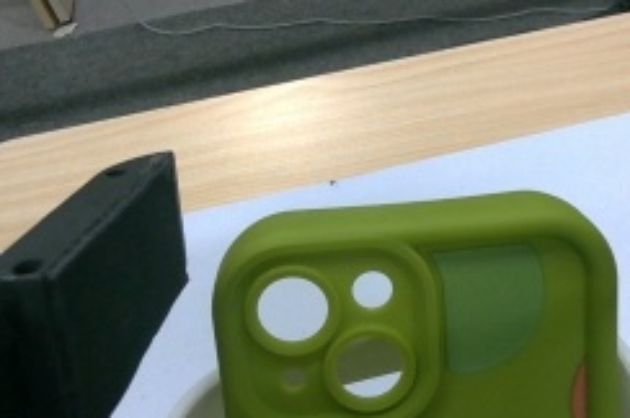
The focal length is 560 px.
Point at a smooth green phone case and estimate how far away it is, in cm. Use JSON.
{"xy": [416, 316], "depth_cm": 10.2}
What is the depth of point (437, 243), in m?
0.101
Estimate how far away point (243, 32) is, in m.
1.471
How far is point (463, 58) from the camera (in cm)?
35.7
